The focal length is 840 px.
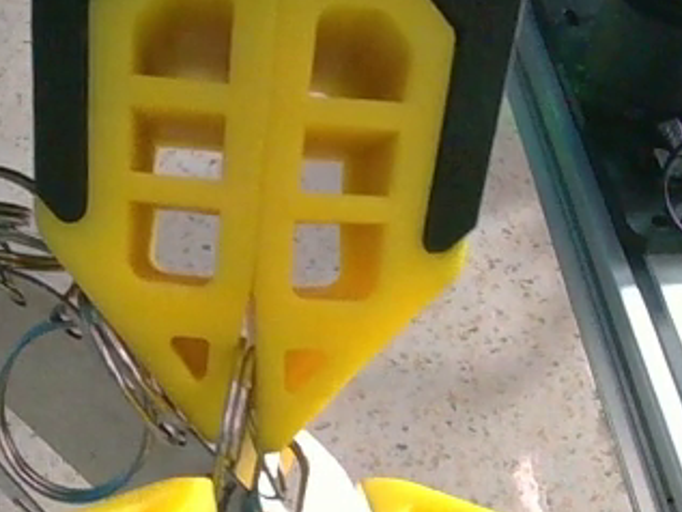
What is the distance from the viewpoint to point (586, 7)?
1.554 feet

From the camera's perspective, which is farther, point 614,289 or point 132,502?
point 614,289

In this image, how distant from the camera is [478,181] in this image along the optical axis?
96 millimetres

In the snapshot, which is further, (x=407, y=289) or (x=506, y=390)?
(x=506, y=390)

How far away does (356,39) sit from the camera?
92 mm

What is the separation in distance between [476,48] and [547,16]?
15.93 inches

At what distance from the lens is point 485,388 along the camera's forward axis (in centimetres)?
33.2

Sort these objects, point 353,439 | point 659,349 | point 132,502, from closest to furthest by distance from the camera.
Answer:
point 132,502, point 353,439, point 659,349

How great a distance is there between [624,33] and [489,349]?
162 mm

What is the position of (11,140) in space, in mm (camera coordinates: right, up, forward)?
(-158, 55, 387)

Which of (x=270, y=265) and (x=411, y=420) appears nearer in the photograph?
(x=270, y=265)

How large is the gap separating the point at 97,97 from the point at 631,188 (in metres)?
0.343

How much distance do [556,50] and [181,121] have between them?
0.395 m

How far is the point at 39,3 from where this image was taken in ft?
0.275

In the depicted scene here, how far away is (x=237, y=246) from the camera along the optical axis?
0.094m

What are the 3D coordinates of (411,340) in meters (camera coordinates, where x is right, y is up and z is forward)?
(0.028, -0.034, 0.342)

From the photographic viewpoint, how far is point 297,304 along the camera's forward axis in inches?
3.86

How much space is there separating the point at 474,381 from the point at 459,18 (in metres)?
0.259

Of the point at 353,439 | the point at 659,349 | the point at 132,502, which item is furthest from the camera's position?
the point at 659,349

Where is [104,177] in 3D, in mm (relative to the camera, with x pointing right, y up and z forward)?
(-26, 9, 91)

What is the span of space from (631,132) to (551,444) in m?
0.171

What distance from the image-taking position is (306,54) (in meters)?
0.088

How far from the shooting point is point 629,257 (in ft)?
1.242
